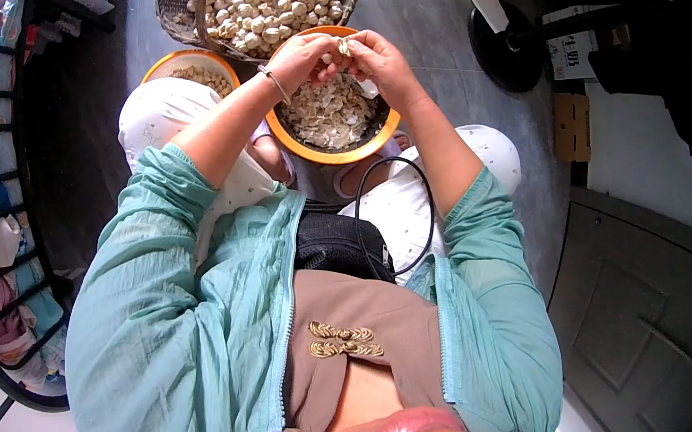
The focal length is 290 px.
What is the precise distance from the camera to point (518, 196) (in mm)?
988

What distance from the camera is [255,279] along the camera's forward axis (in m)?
0.223

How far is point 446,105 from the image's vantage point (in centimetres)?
83.3

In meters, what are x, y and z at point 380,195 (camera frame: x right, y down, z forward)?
(0.058, -0.034, 0.484)

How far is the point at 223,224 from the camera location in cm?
37.6

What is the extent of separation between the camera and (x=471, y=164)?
365 millimetres

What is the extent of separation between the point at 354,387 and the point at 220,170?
0.286 meters

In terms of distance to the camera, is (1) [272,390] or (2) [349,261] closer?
(1) [272,390]

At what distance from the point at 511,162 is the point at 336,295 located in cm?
33.9

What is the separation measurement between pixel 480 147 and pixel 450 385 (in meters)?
0.340

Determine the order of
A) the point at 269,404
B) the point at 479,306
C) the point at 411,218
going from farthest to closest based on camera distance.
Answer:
1. the point at 411,218
2. the point at 479,306
3. the point at 269,404

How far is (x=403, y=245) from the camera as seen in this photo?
0.453 metres

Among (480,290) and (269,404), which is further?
(480,290)

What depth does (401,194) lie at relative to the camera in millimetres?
463

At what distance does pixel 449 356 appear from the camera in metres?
0.213

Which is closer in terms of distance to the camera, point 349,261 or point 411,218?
point 349,261

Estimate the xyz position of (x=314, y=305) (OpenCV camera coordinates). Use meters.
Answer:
(-0.026, 0.080, 0.249)

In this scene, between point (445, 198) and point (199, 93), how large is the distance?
0.383 metres

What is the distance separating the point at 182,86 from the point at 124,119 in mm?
97

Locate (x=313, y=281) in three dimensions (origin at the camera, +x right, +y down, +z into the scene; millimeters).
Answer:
(-31, 66, 287)

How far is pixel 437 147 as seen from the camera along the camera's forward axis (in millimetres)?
363

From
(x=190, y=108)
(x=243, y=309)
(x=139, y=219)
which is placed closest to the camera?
(x=243, y=309)

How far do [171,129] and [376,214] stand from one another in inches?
13.18
